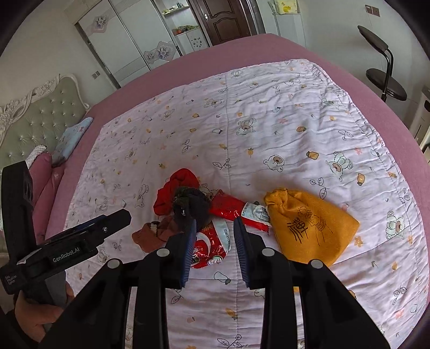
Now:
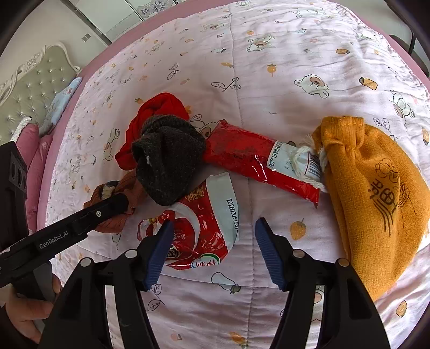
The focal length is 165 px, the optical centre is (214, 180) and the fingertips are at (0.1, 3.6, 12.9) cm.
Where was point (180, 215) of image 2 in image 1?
[199, 238]
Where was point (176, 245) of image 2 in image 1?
[198, 254]
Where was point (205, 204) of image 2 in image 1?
[213, 232]
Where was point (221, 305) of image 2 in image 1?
[219, 292]
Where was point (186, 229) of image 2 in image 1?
[203, 245]
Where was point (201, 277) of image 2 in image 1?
[207, 276]
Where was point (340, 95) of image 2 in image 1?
[291, 168]
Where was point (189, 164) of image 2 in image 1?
[203, 214]
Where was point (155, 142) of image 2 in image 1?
[185, 202]
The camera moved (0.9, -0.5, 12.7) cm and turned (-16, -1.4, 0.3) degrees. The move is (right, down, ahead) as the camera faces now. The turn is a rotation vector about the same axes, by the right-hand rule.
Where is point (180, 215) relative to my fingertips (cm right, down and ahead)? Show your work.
In image 1: (199, 238)
Lens distortion: too large to triangulate
Depth by eye ≈ 11.9 cm
Right of the camera = (x - centre x) × depth / focal length = (180 - 214) × 11.9 / 165 = -2.5 cm
Down from the camera = (y - centre y) × depth / focal length = (215 - 180) × 11.9 / 165 = 2.5 cm
Offset = (right, down, depth) - fingertips = (-2.5, 2.5, 11.9) - (0.1, 3.6, 12.9) = (-2.6, -1.1, -1.0) cm
Would the fingertips close on that exact spot? maybe
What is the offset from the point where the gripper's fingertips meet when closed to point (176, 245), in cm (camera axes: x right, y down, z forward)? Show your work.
In image 1: (198, 254)
Lens distortion: too large to triangulate
Depth by eye ≈ 11.0 cm
Right of the camera ≈ -2.7 cm
Down from the camera ≈ 4.7 cm
Offset = (right, down, depth) - fingertips = (-2.7, 4.7, 11.0) - (0.1, 3.6, 12.9) = (-2.8, 1.1, -1.9) cm
Would the fingertips close on that exact spot? maybe
